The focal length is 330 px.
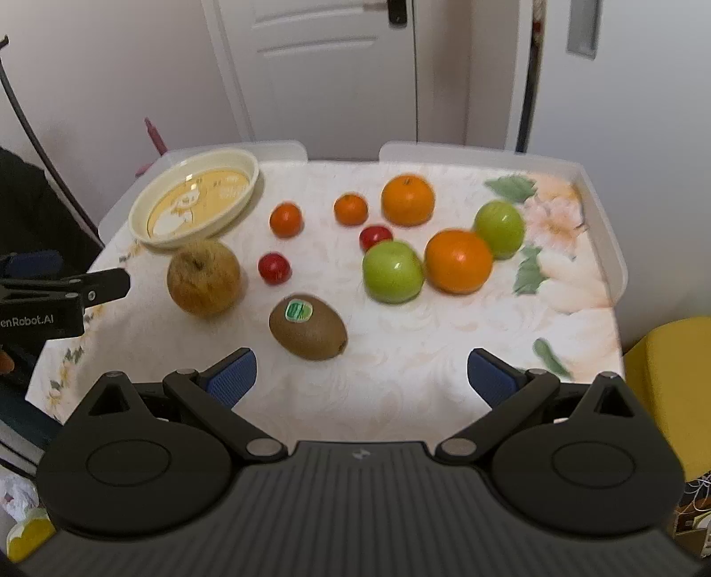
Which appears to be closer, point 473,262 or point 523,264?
point 473,262

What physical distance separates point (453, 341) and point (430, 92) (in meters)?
1.141

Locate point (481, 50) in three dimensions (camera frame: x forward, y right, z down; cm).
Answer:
(63.4, 29.7, -54.7)

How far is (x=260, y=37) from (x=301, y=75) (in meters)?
0.248

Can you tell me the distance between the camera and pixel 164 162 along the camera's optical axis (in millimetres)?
482

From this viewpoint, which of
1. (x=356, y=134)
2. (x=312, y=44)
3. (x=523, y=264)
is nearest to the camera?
(x=523, y=264)

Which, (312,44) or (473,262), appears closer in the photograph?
(473,262)

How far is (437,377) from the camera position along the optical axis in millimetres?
244

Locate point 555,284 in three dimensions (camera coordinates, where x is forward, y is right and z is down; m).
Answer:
(0.285, 0.192, 0.011)

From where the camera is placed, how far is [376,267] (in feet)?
0.884

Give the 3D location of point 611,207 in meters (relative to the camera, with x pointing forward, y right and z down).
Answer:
(0.454, 0.447, -0.118)

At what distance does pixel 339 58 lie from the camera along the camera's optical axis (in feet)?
3.498

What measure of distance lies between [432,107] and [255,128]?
80.8 cm

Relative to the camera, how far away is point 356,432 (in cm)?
22.2

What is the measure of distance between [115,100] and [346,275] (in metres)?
0.989

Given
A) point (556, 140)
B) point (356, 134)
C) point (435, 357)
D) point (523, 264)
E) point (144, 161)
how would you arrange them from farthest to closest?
point (356, 134) > point (144, 161) > point (556, 140) > point (523, 264) > point (435, 357)

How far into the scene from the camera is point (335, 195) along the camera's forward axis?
40.2cm

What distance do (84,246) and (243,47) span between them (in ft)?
3.280

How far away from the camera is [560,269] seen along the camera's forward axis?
295 mm

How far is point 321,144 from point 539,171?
3.928ft

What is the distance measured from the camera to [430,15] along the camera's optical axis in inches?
33.91

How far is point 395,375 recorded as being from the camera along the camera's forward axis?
0.817 ft

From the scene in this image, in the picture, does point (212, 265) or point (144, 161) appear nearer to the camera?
point (212, 265)
